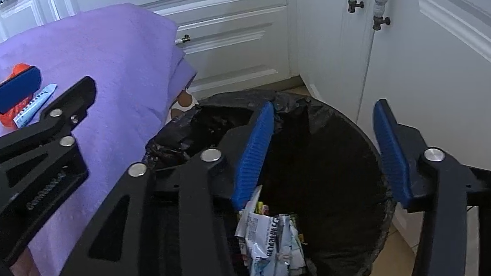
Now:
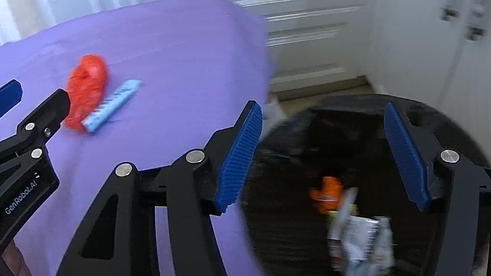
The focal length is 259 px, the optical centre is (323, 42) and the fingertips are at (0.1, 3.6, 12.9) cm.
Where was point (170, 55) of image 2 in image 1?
[81, 60]
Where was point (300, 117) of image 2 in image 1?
[188, 113]
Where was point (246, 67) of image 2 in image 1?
[143, 68]
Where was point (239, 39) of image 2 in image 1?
[138, 42]
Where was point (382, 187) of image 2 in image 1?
[285, 184]
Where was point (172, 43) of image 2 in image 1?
[84, 50]
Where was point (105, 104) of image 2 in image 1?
[30, 104]
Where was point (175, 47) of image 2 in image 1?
[86, 53]
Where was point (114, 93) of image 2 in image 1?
[37, 95]
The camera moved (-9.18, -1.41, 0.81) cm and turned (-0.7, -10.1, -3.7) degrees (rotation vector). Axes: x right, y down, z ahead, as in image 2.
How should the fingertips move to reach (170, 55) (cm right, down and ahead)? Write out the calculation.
Same point in image 1: (81, 60)
Lens distortion: too large to triangulate
Estimated depth ≈ 27.2 cm
Right of the camera ≈ -18.5 cm
Down from the camera ≈ 1.6 cm
From the fingertips = (right, down, depth) - fingertips = (-18.5, 1.6, 27.2) - (0.1, 3.6, 12.9) = (-18.6, -2.0, 14.3) cm
Between the fingers? no
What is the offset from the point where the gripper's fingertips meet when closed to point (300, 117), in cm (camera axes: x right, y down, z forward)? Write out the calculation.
Same point in image 1: (188, 113)
Lens distortion: too large to triangulate
Estimated depth ≈ 29.6 cm
Right of the camera ≈ -2.8 cm
Down from the camera ≈ 8.9 cm
From the fingertips = (right, down, depth) - fingertips = (-2.8, 8.9, 29.6) - (0.1, 3.6, 12.9) = (-2.9, 5.3, 16.7) cm
Between the fingers? no
